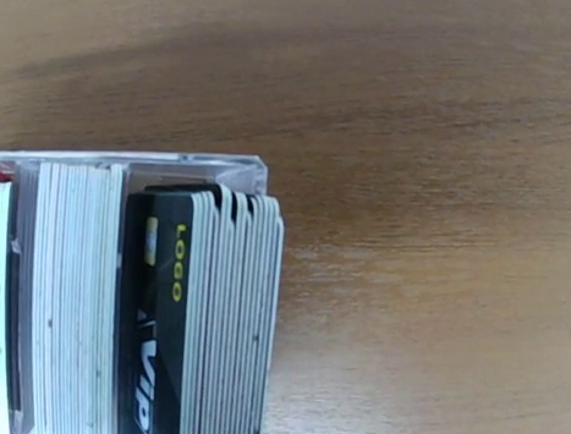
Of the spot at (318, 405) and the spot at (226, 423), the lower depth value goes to the spot at (226, 423).
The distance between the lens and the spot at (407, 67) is 16.9cm.
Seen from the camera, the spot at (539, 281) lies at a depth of 16.8cm.
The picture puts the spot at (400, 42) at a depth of 16.9cm.
